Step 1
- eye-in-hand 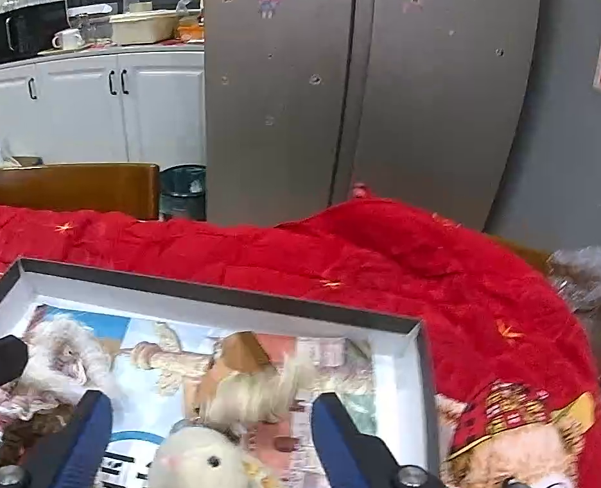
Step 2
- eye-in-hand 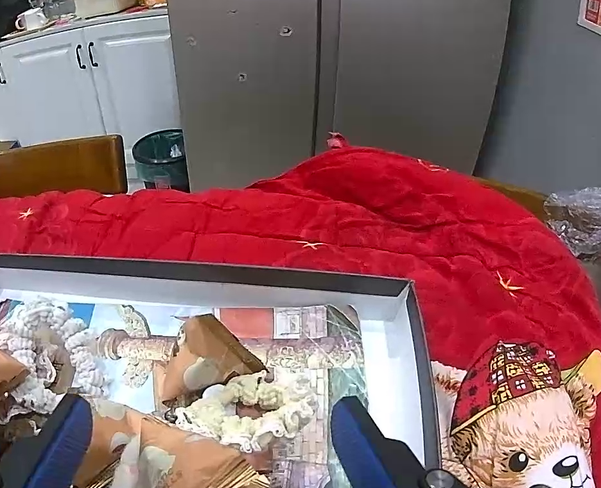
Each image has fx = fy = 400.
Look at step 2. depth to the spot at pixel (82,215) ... 0.308 m
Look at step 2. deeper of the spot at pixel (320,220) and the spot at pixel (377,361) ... The spot at pixel (320,220)
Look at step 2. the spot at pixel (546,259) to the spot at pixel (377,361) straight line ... 0.209 m
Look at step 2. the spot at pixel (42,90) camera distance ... 1.345 m
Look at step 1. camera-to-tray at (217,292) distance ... 0.260 m
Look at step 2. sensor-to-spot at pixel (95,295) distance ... 0.238 m
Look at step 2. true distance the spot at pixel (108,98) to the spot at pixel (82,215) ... 1.373 m
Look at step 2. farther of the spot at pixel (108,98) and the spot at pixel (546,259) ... The spot at pixel (108,98)
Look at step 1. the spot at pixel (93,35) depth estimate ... 1.500 m
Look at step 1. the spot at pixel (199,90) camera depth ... 1.424 m
